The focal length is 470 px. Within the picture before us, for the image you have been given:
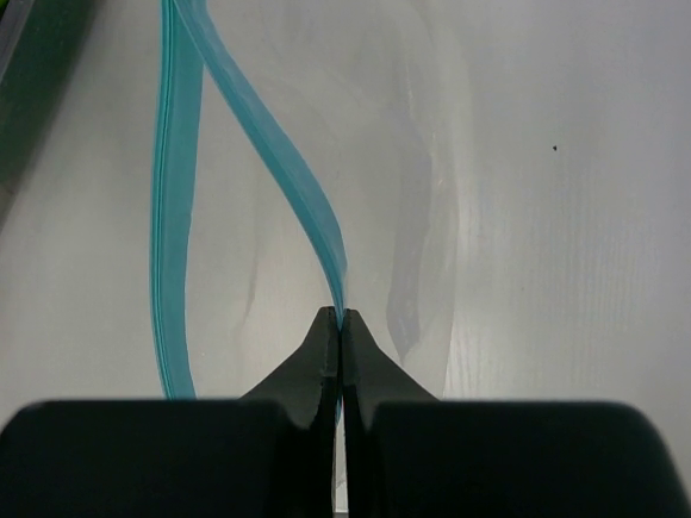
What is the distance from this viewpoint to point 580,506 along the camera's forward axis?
3.0 cm

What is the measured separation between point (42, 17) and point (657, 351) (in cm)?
44.5

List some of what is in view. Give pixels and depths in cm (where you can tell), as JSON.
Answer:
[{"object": "zip-top bag", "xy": [377, 148], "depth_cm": 31.2}, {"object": "zipper", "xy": [180, 207]}]

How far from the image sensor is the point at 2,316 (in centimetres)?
37.7

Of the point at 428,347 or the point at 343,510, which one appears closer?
the point at 343,510

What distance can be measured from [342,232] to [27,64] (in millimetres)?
219

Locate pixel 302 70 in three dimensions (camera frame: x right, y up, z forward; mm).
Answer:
(-29, 125, 310)

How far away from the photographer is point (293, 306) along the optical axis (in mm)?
340

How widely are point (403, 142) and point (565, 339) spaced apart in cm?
17.4

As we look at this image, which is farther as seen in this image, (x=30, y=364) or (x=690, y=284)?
(x=30, y=364)

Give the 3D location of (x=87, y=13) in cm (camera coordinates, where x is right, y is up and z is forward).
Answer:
(-17.7, 16.8, 31.7)

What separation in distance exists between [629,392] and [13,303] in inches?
18.51

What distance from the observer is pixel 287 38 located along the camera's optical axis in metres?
0.307

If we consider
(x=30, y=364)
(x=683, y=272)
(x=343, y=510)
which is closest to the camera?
(x=343, y=510)

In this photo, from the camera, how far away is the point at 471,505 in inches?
1.18

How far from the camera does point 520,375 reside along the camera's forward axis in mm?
326

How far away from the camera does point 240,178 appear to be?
0.329 metres

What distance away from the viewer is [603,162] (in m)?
0.294
